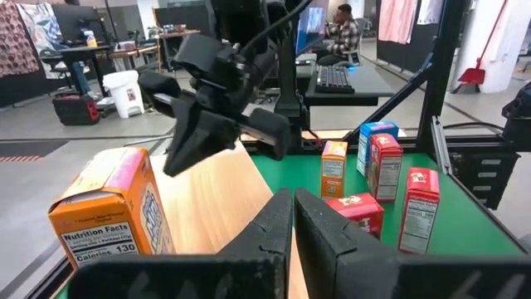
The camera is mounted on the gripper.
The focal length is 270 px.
Would cropping away the left half of this picture keep the red box located at (423, 195) in view? Format: JSON

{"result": "yes"}

Starting from the middle of the photo, should the arm slide right or left to avoid the red box located at (423, 195)? Format: JSON

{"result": "left"}

